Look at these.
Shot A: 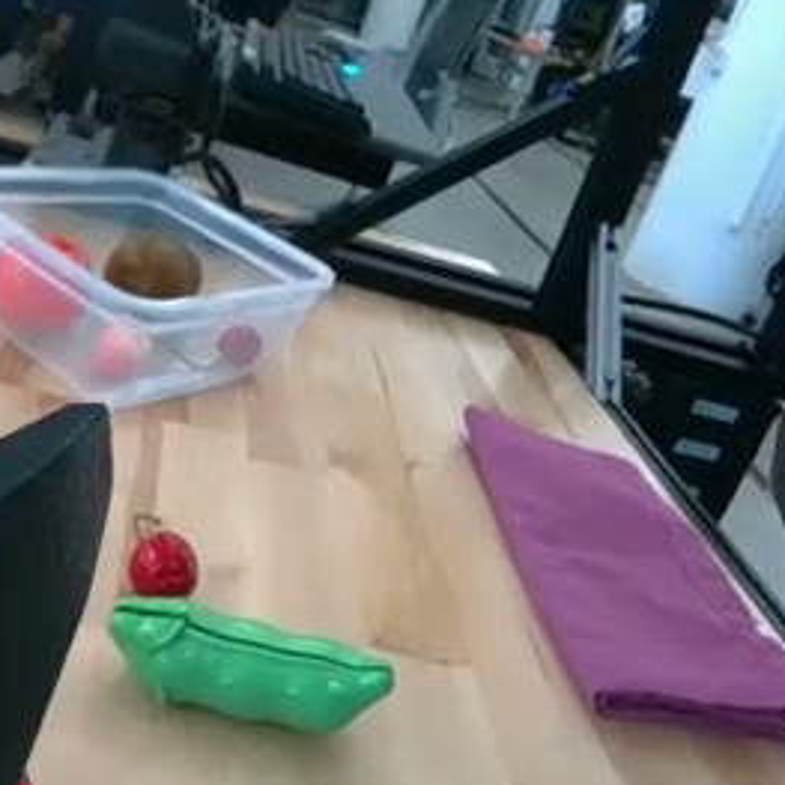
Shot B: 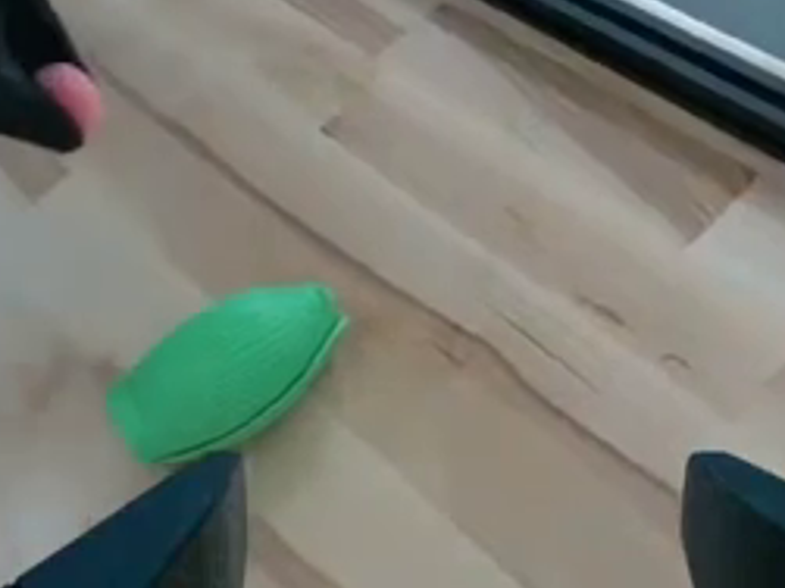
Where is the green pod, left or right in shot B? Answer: Left.
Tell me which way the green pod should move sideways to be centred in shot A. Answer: Right.
